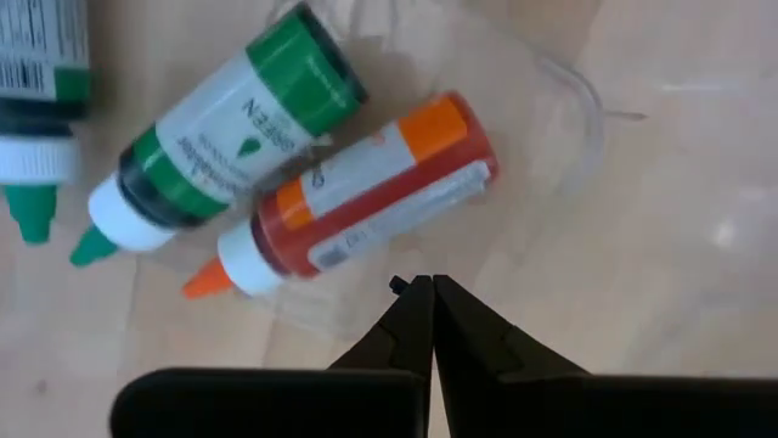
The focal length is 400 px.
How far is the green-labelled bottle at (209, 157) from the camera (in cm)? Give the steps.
Real size ≈ 3.3 cm
Edges: (170, 110), (240, 194)
Size in the image = √((240 - 170)² + (194 - 110)²) = 109 px
Depth = focal length × real size / size in the image = 400 × 3.3 / 109 = 12.1 cm
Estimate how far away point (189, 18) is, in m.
0.141
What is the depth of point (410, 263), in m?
0.177
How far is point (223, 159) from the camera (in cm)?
12.2
